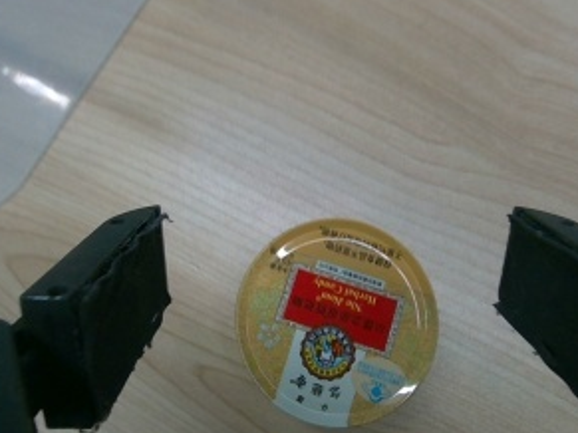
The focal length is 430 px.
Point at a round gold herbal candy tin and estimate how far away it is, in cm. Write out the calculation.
Location: (338, 322)
Edge pixels: (292, 231), (383, 414)
Size in the image = √((383 − 292)² + (414 − 231)²) = 204 px
Actual size ≈ 6.4 cm
Distance = focal length × actual size ÷ size in the image = 430 × 6.4 ÷ 204 = 13.5 cm
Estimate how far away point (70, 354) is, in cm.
6.4
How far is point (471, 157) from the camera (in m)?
0.19
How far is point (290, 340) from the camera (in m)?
0.14
